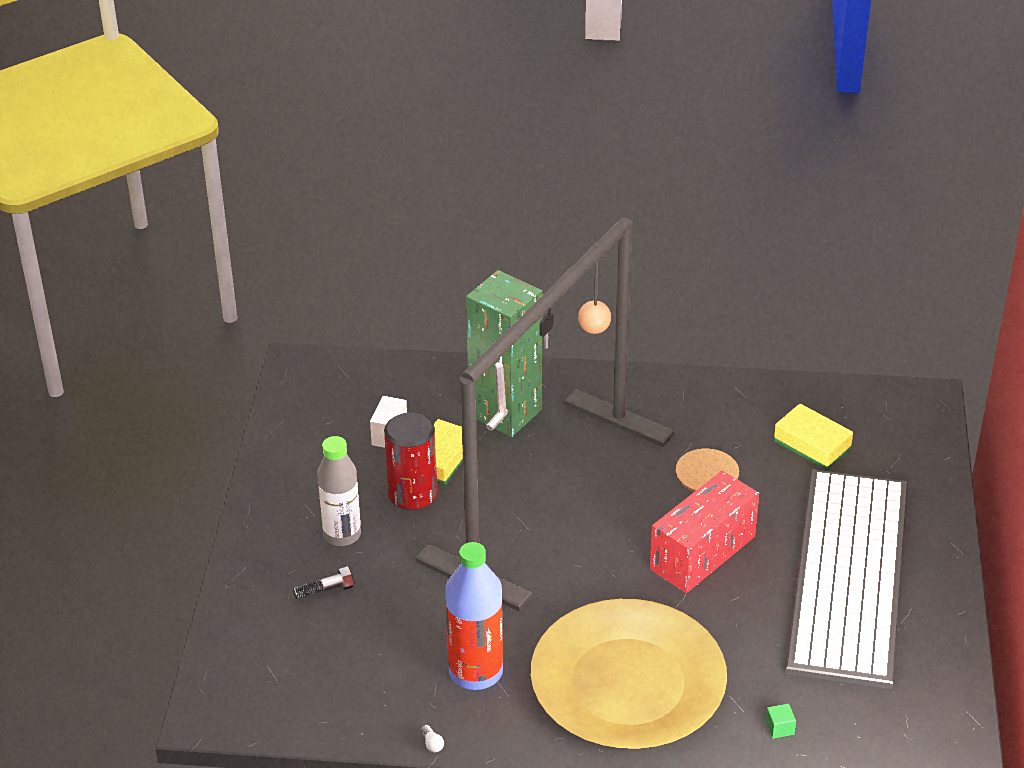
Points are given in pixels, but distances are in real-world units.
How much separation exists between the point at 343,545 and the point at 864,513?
2.242ft

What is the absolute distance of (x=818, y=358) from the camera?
4023mm

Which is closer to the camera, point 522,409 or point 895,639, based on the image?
point 895,639

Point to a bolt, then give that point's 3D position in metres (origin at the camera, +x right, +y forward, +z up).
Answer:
[326,583], at (-0.235, 2.634, -0.253)

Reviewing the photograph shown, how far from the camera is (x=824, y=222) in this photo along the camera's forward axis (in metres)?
4.352

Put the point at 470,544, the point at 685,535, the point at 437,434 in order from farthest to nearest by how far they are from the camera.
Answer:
the point at 437,434 > the point at 685,535 > the point at 470,544

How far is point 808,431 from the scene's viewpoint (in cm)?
282.1

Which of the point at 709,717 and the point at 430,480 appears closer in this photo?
the point at 709,717

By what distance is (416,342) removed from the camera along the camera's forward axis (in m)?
4.068

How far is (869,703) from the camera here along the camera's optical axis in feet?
8.216

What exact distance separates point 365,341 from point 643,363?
1.192 meters

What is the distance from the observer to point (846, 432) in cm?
281.9

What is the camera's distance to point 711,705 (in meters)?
2.478

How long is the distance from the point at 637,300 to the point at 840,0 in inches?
41.37

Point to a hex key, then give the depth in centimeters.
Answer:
(500, 397), 252.7 centimeters

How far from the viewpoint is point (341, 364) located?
9.786 feet

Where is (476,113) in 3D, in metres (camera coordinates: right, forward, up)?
(-0.080, 4.667, 0.608)

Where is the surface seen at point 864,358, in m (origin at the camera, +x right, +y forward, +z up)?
(0.682, 4.022, 0.049)

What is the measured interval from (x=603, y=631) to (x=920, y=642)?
393 mm
